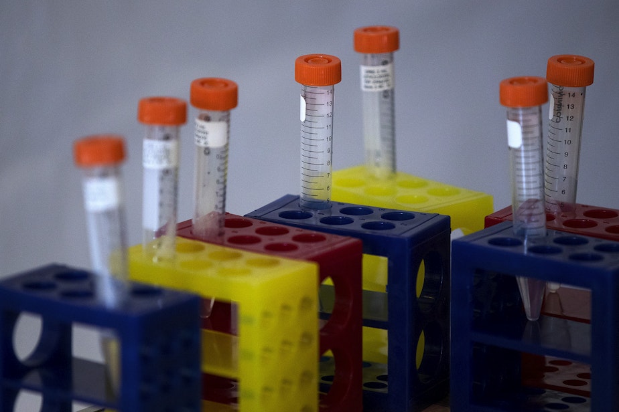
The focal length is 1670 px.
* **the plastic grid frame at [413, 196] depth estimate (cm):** 90.3
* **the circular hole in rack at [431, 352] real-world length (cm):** 3.1
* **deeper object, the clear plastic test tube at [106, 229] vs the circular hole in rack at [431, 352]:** circular hole in rack
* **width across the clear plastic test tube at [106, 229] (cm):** 1.5
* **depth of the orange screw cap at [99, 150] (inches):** 26.7
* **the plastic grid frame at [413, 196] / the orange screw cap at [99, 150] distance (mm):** 266
